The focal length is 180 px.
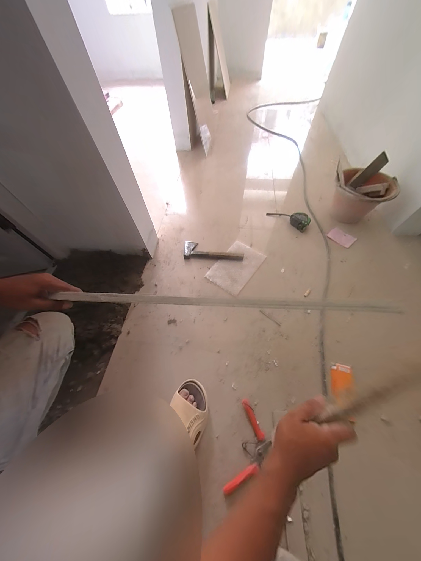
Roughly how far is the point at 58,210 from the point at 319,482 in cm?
114.5

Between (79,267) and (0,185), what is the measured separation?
33.6cm

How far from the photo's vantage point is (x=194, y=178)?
1157mm

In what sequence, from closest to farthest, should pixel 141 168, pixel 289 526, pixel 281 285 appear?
1. pixel 289 526
2. pixel 281 285
3. pixel 141 168

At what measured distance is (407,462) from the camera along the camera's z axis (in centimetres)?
44.3

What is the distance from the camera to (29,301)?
1.122ft

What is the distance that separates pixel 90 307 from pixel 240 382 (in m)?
0.60

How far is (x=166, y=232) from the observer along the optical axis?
0.89m

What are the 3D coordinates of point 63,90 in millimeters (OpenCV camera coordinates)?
(-324, -419, 389)

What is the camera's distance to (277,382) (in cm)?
53.4

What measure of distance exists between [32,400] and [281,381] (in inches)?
24.03

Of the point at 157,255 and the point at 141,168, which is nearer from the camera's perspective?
the point at 157,255

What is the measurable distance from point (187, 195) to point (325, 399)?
1041mm

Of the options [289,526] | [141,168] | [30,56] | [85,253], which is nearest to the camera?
[30,56]

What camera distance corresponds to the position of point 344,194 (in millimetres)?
766

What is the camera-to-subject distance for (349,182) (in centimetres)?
85.4

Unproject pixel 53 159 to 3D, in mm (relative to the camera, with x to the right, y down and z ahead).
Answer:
(-460, -355, 520)

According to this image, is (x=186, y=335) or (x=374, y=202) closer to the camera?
(x=186, y=335)

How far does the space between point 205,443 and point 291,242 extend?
805 millimetres

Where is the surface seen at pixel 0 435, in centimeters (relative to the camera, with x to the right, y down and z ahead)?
(-36.1, 26.7, 30.5)

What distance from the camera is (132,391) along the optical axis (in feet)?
1.75

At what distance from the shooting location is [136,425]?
1.567 ft
